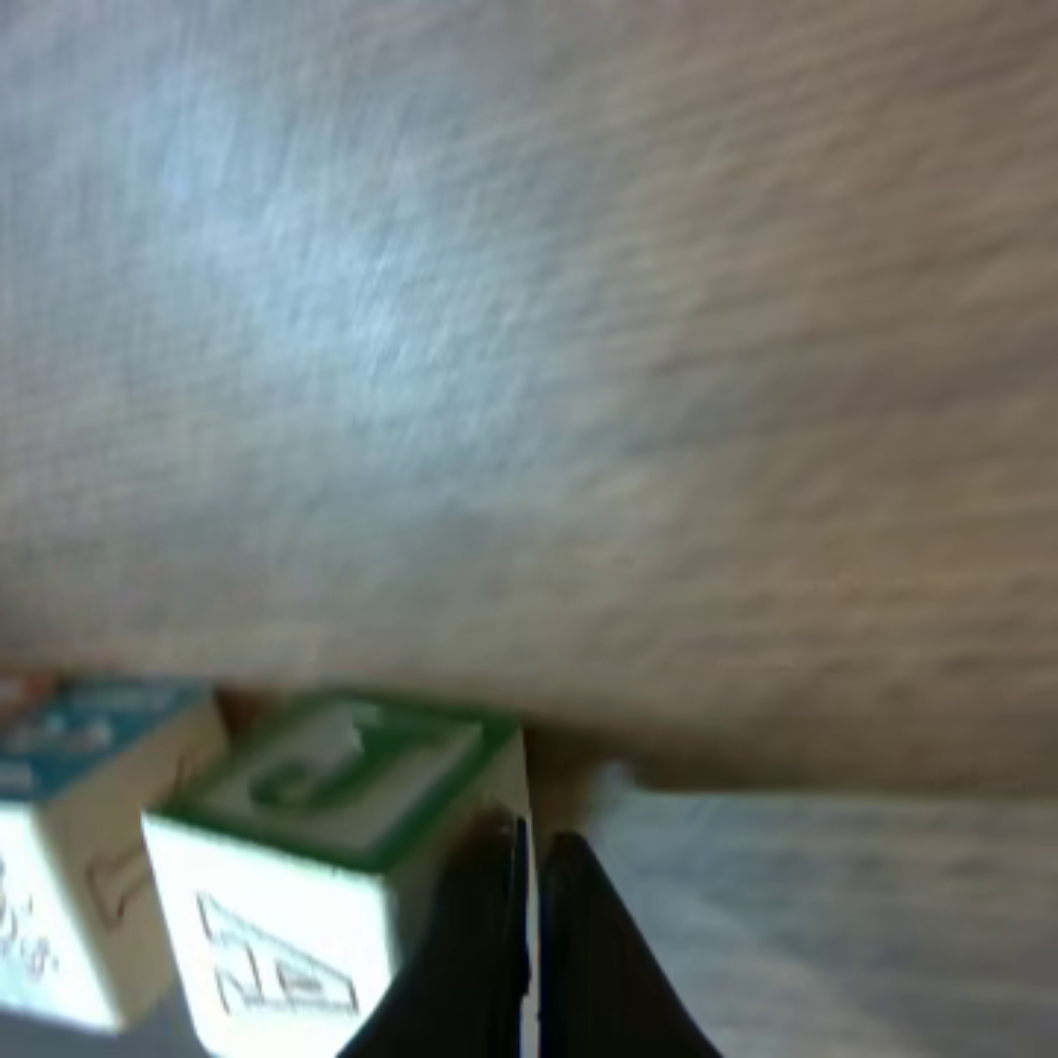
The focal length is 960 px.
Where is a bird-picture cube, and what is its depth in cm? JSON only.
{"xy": [301, 839], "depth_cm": 9.4}
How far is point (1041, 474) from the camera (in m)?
0.078
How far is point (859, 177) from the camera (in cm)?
7.7
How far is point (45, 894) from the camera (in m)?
0.104
